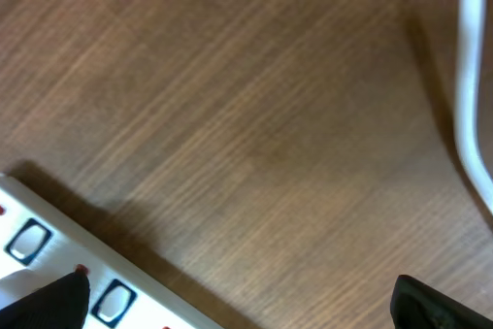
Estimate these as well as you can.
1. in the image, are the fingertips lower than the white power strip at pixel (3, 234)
Yes.
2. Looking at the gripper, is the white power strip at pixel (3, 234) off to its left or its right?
Left.
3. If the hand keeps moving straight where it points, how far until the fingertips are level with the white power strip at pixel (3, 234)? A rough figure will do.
6 centimetres.
